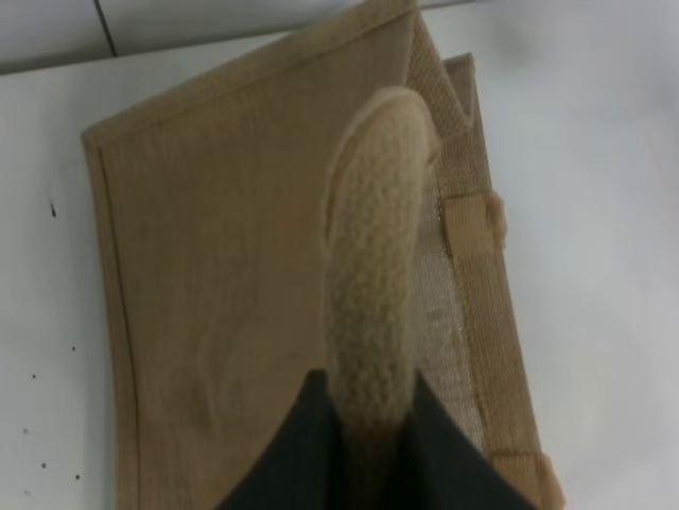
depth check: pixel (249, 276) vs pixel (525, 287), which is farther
Pixel (525, 287)

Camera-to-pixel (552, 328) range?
19.8 inches

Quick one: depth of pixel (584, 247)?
20.5 inches

